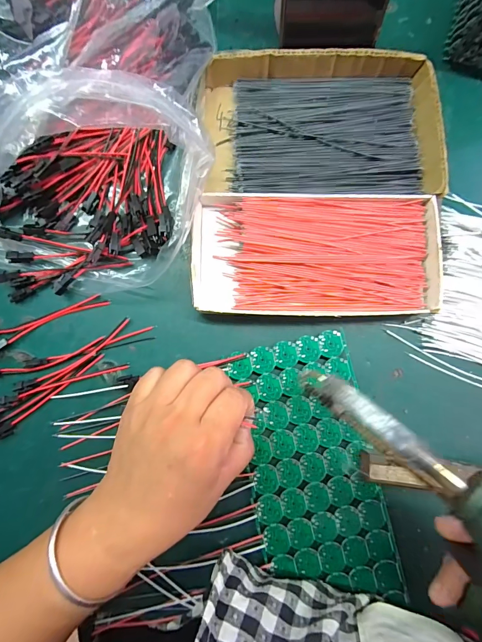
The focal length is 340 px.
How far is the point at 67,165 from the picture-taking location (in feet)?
0.873

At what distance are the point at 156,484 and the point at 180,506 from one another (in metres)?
0.020

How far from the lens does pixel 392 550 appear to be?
25.5cm

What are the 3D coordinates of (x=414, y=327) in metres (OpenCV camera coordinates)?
(0.141, 0.005, 0.275)

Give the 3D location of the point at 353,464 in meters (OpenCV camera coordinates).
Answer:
(0.086, 0.109, 0.259)

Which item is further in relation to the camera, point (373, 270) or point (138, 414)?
point (373, 270)

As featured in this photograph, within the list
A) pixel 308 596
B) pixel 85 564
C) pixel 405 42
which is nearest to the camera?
pixel 85 564

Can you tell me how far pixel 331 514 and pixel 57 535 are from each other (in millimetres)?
186

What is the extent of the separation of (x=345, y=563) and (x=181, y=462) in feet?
0.526

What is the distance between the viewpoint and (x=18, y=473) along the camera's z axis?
265 millimetres

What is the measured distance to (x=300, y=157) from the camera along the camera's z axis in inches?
10.71

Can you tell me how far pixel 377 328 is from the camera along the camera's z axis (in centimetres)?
27.6

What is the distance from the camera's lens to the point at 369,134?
0.271m

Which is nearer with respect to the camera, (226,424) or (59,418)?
(226,424)

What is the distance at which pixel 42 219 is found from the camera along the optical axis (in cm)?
26.9

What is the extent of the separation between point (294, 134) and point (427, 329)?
19.2cm

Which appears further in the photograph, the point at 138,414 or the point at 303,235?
the point at 303,235

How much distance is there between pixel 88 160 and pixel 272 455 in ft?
0.906

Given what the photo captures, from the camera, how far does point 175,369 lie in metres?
0.226

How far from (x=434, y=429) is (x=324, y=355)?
0.108m

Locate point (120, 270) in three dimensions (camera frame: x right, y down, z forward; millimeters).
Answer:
(-98, -42, 273)

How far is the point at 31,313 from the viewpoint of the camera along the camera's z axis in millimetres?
274

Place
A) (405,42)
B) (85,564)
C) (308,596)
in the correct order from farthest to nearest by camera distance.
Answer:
1. (405,42)
2. (308,596)
3. (85,564)
